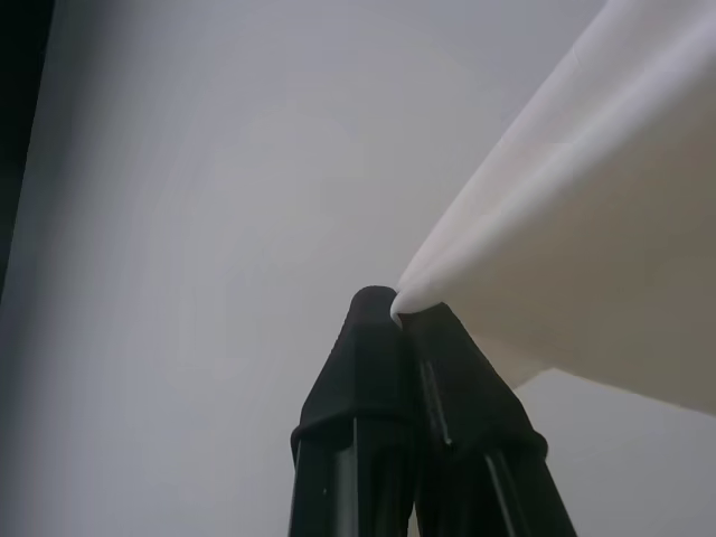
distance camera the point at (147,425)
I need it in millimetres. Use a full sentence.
The camera sees the point at (147,425) at a depth of 821 mm.
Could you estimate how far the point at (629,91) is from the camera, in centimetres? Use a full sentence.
In this image, the depth of the point at (629,91) is roughly 9.3 cm.
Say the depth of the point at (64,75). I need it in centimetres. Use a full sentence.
From where the picture was taken, the point at (64,75) is about 91.1 cm away.
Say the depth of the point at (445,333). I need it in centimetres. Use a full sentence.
From the lens, the point at (445,333) is about 7.3 cm away.
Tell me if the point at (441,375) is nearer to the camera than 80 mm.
yep
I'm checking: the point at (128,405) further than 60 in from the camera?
nope
